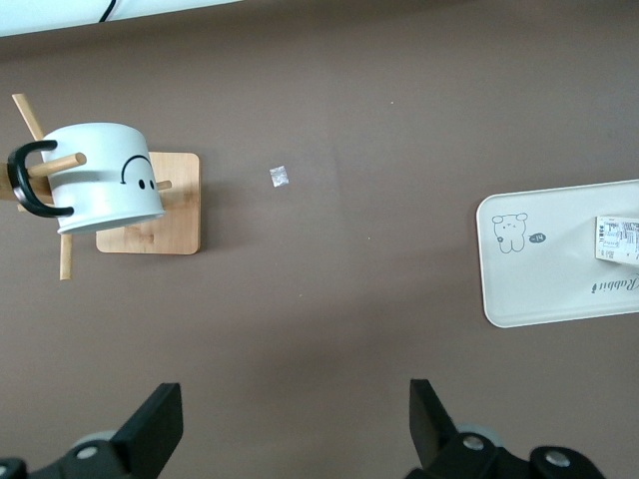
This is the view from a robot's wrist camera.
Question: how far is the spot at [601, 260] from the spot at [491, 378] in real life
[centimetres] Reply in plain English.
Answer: Straight-line distance, the spot at [491, 378] to the spot at [601, 260]: 26.8 centimetres.

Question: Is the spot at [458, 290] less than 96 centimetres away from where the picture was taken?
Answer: yes

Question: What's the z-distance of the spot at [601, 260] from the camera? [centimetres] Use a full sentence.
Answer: Along the camera's viewing axis, the spot at [601, 260] is 63.7 centimetres out.

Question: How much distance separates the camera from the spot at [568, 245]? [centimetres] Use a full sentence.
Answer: The spot at [568, 245] appears at a camera distance of 63.5 centimetres.

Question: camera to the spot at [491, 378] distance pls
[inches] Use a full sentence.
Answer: The depth of the spot at [491, 378] is 25.3 inches.

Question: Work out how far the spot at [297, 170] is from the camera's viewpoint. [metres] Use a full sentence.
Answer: The distance from the camera to the spot at [297, 170] is 0.623 metres.

